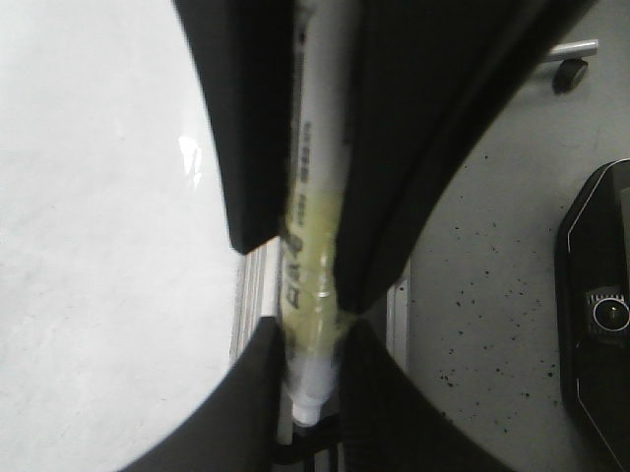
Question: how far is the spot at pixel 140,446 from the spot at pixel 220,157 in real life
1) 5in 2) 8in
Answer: 2

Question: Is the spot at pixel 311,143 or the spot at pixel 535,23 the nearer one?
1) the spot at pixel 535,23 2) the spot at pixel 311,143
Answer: 1

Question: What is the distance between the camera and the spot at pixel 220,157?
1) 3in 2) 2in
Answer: 1

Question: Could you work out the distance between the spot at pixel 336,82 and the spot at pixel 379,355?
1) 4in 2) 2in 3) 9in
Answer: 2

